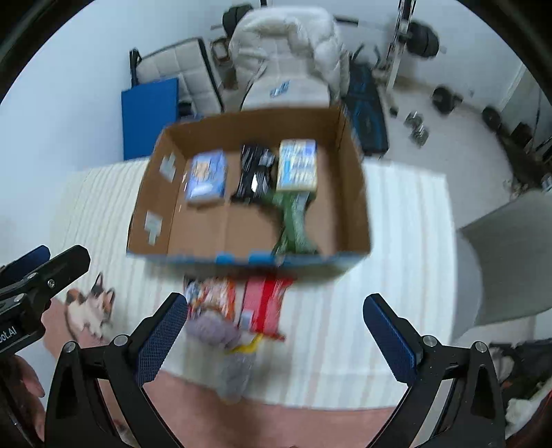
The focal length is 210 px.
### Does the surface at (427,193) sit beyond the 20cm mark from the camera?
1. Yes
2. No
1. Yes

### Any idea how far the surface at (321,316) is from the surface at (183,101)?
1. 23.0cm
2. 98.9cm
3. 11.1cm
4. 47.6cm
2. 98.9cm

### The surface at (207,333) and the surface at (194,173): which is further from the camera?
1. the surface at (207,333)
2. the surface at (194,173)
2. the surface at (194,173)

